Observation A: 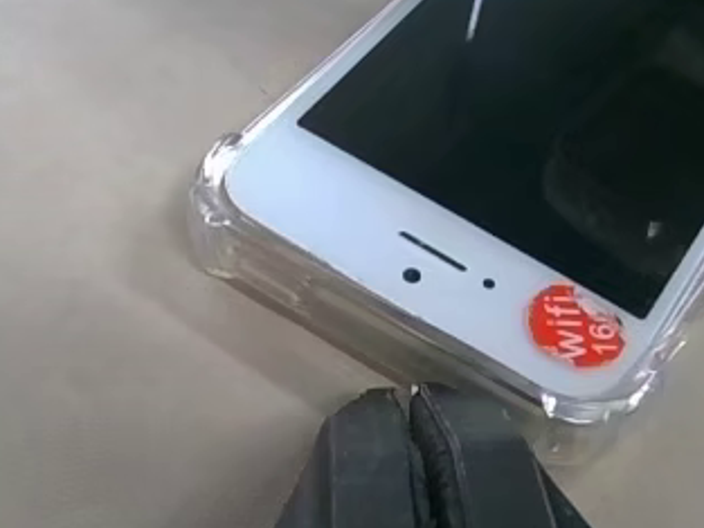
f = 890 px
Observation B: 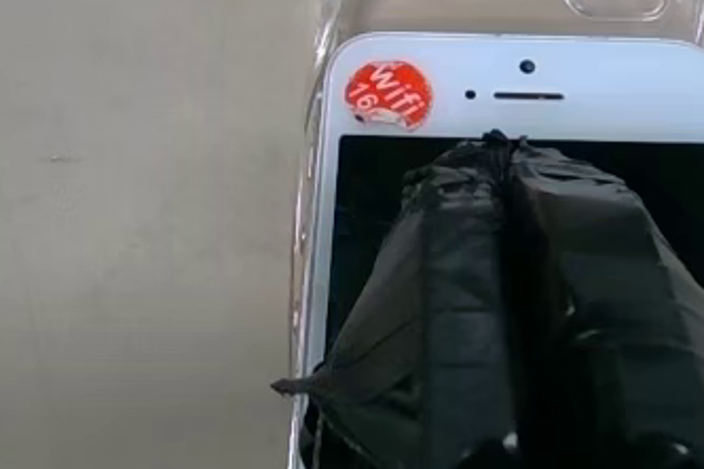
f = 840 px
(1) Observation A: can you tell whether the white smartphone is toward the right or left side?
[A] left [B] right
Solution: [B]
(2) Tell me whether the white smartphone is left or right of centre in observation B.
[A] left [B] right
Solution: [B]
